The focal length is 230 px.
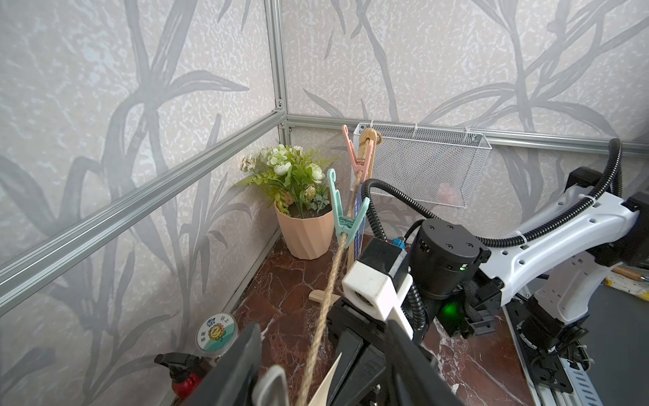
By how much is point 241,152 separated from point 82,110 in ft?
1.119

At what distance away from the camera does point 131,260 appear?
38.7 cm

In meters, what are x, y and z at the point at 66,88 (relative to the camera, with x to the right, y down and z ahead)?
(-0.316, -0.130, 0.279)

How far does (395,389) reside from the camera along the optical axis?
3.21 inches

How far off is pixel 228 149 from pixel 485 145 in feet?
2.166

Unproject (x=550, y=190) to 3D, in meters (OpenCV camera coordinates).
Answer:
(0.672, -0.030, 0.668)

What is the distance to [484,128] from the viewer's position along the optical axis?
0.640m

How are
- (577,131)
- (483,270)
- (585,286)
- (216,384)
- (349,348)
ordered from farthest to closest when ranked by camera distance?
(577,131)
(585,286)
(483,270)
(349,348)
(216,384)

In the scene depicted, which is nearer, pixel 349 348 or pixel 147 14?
pixel 349 348

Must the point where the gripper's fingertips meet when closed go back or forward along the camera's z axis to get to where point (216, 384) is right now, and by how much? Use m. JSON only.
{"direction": "back", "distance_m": 0.033}

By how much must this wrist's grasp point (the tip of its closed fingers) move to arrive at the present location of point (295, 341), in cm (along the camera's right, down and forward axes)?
(-6.7, 27.2, 46.4)

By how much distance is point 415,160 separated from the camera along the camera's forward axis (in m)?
0.718

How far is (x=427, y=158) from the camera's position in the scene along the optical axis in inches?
28.13

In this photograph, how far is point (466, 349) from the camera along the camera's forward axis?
0.544 meters

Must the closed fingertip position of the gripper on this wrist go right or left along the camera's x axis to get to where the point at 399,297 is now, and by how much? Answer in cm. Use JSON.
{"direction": "right", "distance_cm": 5.9}

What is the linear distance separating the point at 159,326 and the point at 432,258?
20.89 inches

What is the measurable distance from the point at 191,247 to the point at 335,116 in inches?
21.46

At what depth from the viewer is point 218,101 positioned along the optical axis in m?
0.519

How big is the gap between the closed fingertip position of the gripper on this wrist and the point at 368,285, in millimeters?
72

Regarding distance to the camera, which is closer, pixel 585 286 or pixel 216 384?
pixel 216 384

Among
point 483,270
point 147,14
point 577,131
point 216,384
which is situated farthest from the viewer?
point 577,131

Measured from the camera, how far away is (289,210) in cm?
74.8

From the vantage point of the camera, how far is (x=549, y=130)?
1.957 ft

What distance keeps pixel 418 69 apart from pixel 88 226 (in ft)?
2.461

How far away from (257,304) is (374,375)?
0.530m

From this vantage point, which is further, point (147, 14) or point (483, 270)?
point (147, 14)

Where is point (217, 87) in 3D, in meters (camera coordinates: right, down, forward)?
(-0.238, -0.241, 0.510)
